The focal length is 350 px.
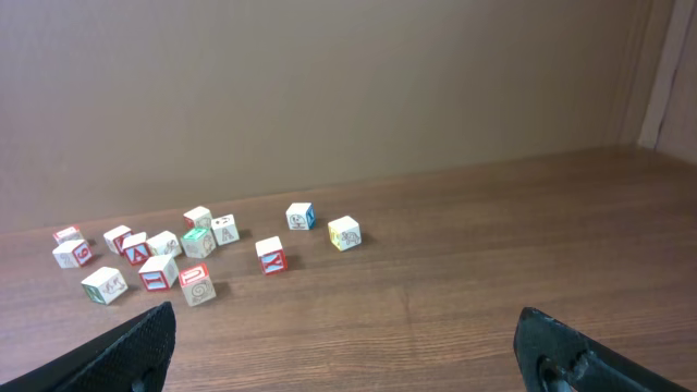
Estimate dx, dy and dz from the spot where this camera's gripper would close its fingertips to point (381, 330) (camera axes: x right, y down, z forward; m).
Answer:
(0.034, 0.091, 0.233)

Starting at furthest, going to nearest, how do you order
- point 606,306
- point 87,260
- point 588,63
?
point 588,63, point 87,260, point 606,306

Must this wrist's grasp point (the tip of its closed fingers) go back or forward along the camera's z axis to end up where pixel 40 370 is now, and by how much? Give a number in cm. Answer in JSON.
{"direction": "back", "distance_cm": 3.4}

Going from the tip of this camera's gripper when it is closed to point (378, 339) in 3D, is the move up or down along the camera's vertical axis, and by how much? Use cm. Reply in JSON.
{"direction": "down", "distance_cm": 9.6}

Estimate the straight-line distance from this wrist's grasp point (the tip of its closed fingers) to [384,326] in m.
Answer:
0.257

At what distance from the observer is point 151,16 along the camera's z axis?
511 mm

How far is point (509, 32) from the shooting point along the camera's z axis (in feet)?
1.786

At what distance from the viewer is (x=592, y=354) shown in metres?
0.067

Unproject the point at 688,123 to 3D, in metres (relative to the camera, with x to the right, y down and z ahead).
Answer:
(0.536, -0.112, 0.547)

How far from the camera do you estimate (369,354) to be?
0.306 meters

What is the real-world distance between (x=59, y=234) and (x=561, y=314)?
67.6 cm

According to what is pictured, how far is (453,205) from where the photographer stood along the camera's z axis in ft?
1.705

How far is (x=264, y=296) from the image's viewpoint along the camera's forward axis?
394 millimetres

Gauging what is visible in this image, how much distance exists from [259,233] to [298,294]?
0.162 m

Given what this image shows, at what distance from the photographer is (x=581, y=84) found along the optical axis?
58.7 cm

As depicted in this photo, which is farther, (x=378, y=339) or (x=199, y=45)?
(x=199, y=45)

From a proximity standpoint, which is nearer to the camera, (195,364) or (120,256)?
(195,364)

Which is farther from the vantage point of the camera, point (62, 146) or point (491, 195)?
point (62, 146)

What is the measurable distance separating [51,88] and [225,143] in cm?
27.5

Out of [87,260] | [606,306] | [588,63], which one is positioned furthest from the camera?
[588,63]

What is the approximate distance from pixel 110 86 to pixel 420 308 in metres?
0.566

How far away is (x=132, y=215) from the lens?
25.67 inches

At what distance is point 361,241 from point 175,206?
384 millimetres

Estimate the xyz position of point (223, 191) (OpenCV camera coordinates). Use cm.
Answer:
(-22.1, -0.7, 64.3)

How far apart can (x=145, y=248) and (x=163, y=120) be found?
0.219 meters

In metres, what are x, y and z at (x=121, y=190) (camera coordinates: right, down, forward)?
(-0.403, -0.009, 0.632)

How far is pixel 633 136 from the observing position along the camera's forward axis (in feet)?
2.077
